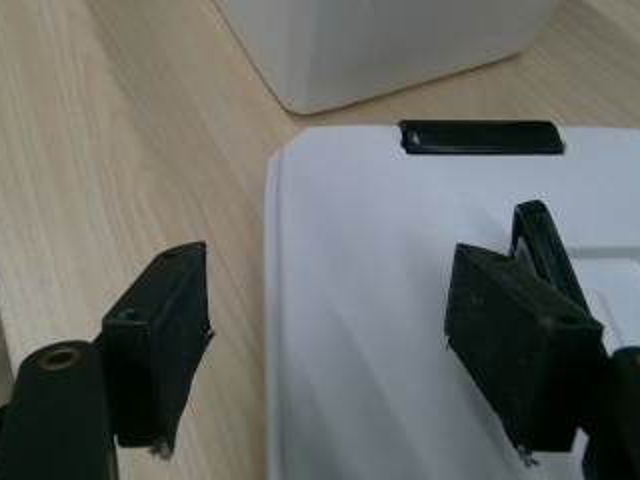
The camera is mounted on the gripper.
Which has more distance from the camera: the spot at (x=607, y=397) or the spot at (x=193, y=59)?
a) the spot at (x=607, y=397) b) the spot at (x=193, y=59)
Answer: b
Which sits further from the lens, the spot at (x=413, y=129) or the spot at (x=533, y=433)?
a) the spot at (x=413, y=129) b) the spot at (x=533, y=433)
Answer: a
I need to know if the spot at (x=609, y=453) is closer than 9 cm to the camera.
a) No b) Yes
Answer: b
Let me check the distance from the spot at (x=413, y=129) to the spot at (x=179, y=387).
a) 24.1 cm b) 13.8 cm
Answer: b
Range to the spot at (x=111, y=297)?
a) 29.9 cm b) 4.5 cm c) 15.9 cm d) 8.5 cm
Answer: c
What's the camera's distance to the spot at (x=179, y=387)?
a) 5.1 cm b) 8.0 cm c) 20.1 cm d) 12.7 cm
Answer: b
Give the 3D distance separating the spot at (x=609, y=453) and the spot at (x=193, y=59).
a) 11.1 cm b) 23.1 cm
Answer: b
Can you measure the spot at (x=111, y=297) to the spot at (x=607, y=397)?
a) 15.3 cm b) 8.2 cm
Answer: a
